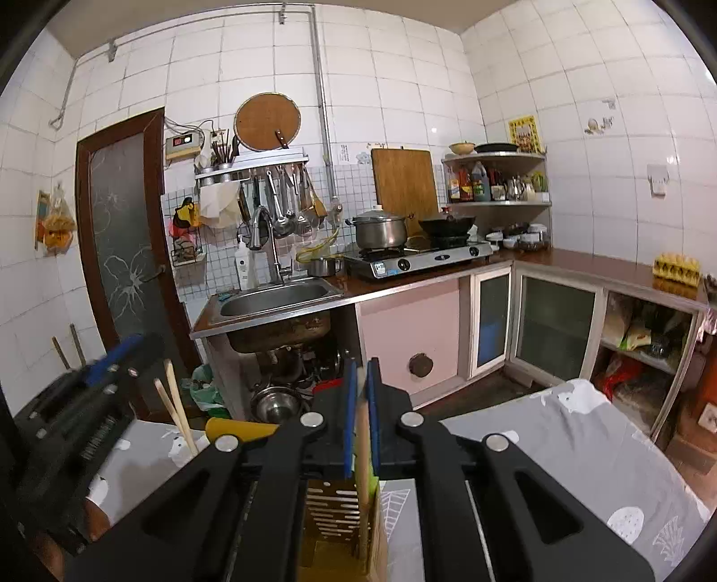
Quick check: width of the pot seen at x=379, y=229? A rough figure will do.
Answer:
Approx. 23 centimetres
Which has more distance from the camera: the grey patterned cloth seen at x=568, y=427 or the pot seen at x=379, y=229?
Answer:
The pot
